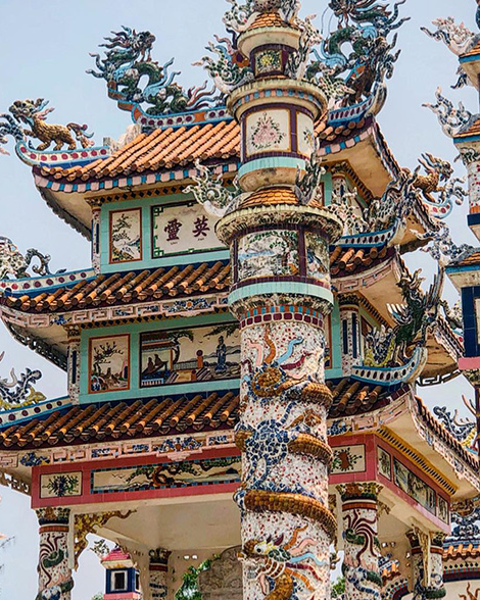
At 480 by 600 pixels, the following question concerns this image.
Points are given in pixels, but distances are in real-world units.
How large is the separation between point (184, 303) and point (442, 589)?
18.8 feet

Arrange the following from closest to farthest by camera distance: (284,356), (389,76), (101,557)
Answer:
1. (284,356)
2. (389,76)
3. (101,557)

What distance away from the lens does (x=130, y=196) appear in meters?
21.9

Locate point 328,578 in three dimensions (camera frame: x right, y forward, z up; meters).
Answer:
(0.93, 15.35, -2.93)

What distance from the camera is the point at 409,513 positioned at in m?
20.6

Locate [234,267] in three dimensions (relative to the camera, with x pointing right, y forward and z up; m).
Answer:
(-0.06, 16.61, 0.36)

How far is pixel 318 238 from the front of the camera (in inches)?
648

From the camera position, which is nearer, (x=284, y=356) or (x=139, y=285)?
(x=284, y=356)

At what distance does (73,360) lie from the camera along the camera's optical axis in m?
21.1

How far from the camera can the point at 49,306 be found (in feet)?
68.2

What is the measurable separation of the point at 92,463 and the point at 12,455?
111 cm

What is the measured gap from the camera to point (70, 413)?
20.5m

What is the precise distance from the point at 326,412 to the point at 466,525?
13.7 meters

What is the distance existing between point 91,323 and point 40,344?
1630 mm

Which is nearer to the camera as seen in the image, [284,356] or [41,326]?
[284,356]

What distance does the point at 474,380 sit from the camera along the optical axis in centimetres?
1527

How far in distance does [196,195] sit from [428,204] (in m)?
5.77

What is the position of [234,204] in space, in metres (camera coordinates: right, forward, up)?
(-0.06, 16.85, 1.10)

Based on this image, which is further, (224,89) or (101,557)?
(101,557)

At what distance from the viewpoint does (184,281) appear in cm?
2027

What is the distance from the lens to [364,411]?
18440mm

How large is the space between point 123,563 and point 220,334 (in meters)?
8.48

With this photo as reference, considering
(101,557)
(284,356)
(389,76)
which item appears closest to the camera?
(284,356)
